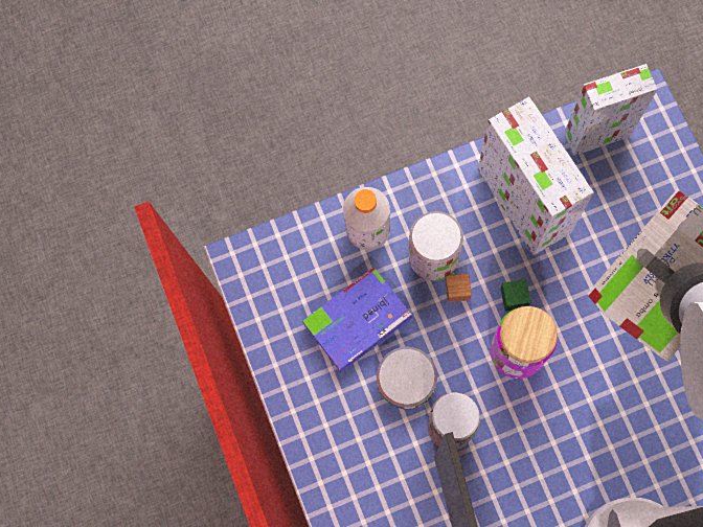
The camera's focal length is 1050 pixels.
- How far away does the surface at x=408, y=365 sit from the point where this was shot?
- about 1.47 m
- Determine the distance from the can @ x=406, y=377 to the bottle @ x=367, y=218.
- about 0.23 m
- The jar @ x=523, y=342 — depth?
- about 1.36 m
